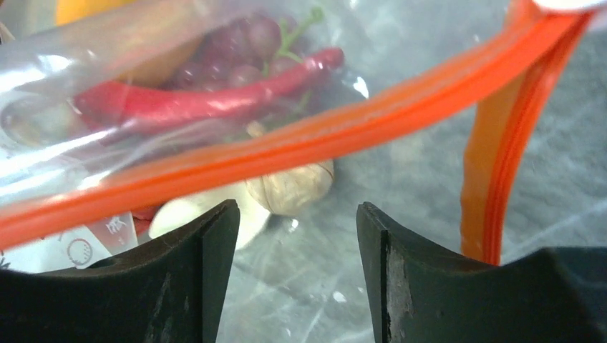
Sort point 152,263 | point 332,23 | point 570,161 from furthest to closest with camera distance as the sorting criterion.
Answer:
point 332,23
point 570,161
point 152,263

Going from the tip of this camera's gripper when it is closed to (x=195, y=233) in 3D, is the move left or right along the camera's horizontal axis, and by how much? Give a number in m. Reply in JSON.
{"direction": "left", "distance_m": 0.031}

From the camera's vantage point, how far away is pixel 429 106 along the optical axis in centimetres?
9.4

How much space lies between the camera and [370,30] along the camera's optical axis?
0.18 meters

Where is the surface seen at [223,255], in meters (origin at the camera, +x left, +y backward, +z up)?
(0.034, -0.123, -0.034)

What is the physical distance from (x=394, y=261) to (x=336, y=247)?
11.4 centimetres

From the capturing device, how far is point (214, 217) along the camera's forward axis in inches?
4.64

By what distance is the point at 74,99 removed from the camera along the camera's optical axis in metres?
0.15

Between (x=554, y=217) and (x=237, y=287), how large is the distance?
19.6 cm

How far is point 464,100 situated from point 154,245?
4.02 inches

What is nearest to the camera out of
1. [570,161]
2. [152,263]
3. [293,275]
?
[152,263]

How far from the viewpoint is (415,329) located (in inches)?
2.67

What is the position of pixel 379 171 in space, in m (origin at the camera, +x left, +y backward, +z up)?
(-0.041, -0.181, -0.001)

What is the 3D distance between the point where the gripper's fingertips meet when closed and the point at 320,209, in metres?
0.05

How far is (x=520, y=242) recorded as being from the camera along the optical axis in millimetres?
159

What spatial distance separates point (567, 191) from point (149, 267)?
182 millimetres

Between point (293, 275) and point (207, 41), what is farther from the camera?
point (293, 275)

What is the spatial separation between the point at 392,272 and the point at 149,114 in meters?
0.13

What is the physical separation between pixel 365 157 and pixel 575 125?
103 mm

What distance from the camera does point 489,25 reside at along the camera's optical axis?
0.16m

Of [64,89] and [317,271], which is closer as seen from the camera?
[64,89]

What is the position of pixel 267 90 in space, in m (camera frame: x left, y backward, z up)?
(0.020, -0.150, 0.039)

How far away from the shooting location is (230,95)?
147mm

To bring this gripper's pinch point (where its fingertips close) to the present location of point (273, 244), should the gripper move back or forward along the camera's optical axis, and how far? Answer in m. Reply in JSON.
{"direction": "forward", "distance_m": 0.060}

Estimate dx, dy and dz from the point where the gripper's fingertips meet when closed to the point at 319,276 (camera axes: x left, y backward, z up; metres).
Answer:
(-0.012, -0.050, -0.050)

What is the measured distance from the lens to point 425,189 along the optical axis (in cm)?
17.3

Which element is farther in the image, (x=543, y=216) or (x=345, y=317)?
(x=345, y=317)
